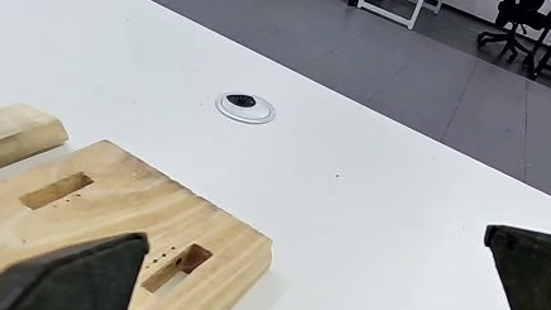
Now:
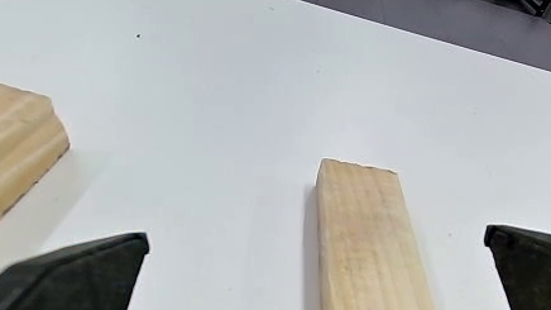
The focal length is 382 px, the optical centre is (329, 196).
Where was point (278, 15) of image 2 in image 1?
[437, 168]
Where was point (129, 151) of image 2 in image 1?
[323, 277]
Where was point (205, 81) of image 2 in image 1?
[376, 225]
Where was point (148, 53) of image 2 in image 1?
[341, 193]
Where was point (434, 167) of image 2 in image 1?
out of view
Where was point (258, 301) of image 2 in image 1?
out of view
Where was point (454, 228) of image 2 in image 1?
out of view
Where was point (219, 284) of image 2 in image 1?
out of view
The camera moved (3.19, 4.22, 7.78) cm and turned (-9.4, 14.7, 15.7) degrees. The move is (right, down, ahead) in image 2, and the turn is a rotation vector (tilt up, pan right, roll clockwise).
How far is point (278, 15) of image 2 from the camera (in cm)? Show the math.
In image 1: (437, 168)
Lens distortion: small
Corrected for the turn = (437, 168) rotated by (9.4, -14.7, -15.7) degrees = (319, 91)
Disparity in y = 91 - 15 = 76 px
Pixels from centre = 91 - 196 = -105 px
Depth = (focal length * move down - pixels from centre * move ahead) / disparity = (382 * 4.22 - (-105) * 7.78) / 76 = (1612.04 - (-816.9)) / 76 = 2428.94 / 76 = 32.0 cm
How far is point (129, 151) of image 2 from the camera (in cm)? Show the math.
In image 1: (323, 277)
Lens distortion: small
Corrected for the turn = (323, 277) rotated by (9.4, -14.7, -15.7) degrees = (239, 227)
Disparity in x = 239 - 129 = 110 px
Pixels from centre = 239 - 329 = -90 px
Depth = (focal length * move right - pixels from centre * move ahead) / disparity = (382 * 3.19 - (-90) * 7.78) / 110 = (1218.58 - (-700.2)) / 110 = 1918.78 / 110 = 17.4 cm
